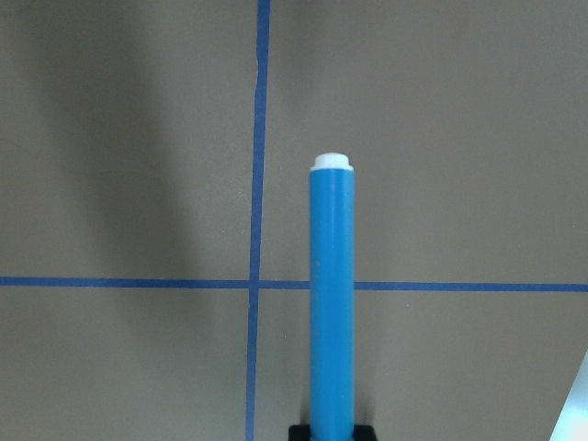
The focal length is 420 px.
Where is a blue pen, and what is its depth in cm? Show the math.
Pixel: (332, 174)
Edge pixels: (310, 297), (353, 297)
Span in pixels = 353 − 310 = 43 px
Physical span ≈ 1.4 cm
Depth = focal length × physical span / span in pixels = 420 × 1.4 / 43 = 13.7 cm
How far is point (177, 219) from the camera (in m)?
0.403
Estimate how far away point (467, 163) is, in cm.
40.2
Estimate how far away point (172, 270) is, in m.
0.424
